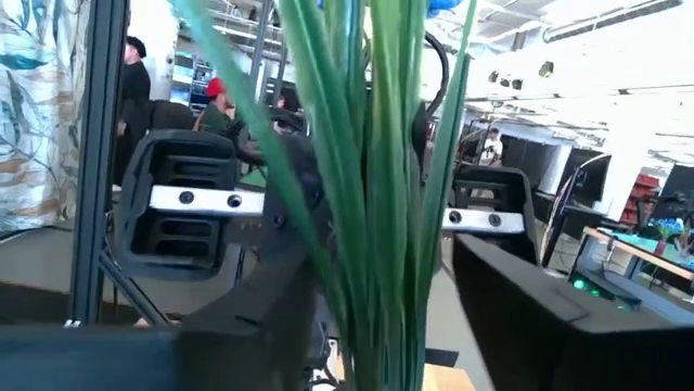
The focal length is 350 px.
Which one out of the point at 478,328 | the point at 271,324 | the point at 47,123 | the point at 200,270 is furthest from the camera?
the point at 47,123

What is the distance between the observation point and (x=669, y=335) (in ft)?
0.144

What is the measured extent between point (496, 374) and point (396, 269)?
0.036 m

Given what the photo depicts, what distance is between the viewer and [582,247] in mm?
3452

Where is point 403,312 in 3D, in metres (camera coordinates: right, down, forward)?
(0.017, 0.036, 0.105)

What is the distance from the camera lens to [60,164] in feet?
8.686

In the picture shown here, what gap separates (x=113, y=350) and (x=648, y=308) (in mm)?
3726

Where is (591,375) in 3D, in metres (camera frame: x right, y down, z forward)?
(0.039, 0.029, 0.054)

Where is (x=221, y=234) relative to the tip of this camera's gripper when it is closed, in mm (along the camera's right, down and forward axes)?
(-62, -2, 37)

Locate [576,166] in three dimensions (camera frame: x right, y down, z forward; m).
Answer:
(2.446, -0.281, 3.688)

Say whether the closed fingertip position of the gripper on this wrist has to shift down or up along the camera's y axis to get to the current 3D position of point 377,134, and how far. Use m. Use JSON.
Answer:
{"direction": "up", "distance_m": 0.035}

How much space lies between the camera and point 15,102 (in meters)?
2.248

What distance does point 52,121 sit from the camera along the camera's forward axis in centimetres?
248.7

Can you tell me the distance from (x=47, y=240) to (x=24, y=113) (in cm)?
95.6

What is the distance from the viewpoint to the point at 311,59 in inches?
3.61

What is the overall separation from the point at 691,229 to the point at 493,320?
3.893 m

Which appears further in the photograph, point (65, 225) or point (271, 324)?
point (65, 225)

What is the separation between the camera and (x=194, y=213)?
14.4cm

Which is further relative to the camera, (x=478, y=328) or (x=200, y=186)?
(x=200, y=186)

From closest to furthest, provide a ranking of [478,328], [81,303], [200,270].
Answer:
[478,328]
[200,270]
[81,303]

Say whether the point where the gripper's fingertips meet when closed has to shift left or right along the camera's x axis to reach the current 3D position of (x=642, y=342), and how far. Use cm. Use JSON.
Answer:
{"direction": "right", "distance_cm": 3.0}

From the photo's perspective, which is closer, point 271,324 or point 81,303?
point 271,324

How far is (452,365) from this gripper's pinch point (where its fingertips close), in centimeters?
89.7

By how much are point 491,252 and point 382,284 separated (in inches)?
1.27

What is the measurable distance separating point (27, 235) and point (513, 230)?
11.710 feet

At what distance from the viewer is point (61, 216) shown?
2.830 m

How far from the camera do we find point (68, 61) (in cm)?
247.2
